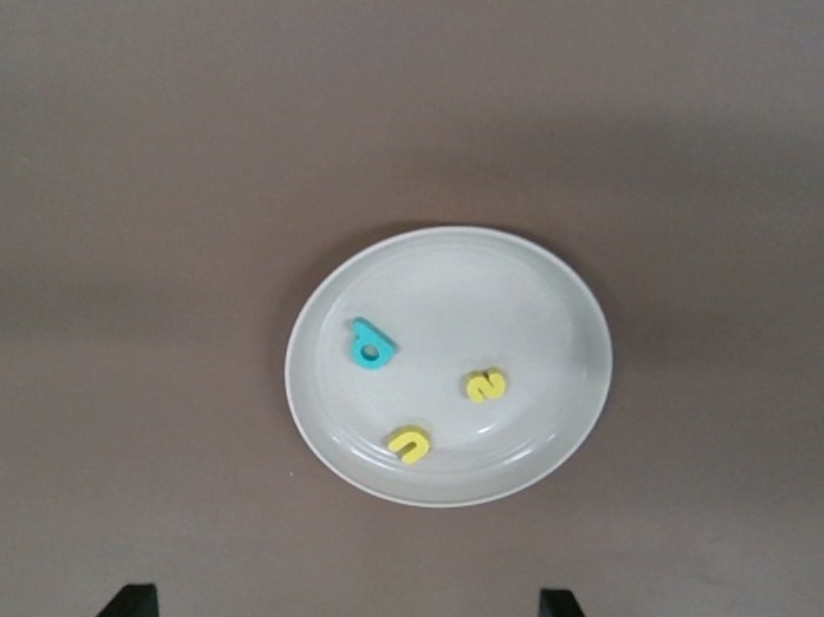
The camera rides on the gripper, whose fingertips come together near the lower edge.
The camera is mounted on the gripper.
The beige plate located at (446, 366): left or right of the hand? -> Right.
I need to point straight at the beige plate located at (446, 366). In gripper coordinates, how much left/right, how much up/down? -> Right by 4.5 centimeters; up by 3.2 centimeters.
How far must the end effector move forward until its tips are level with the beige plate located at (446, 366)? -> 25.2 centimeters.
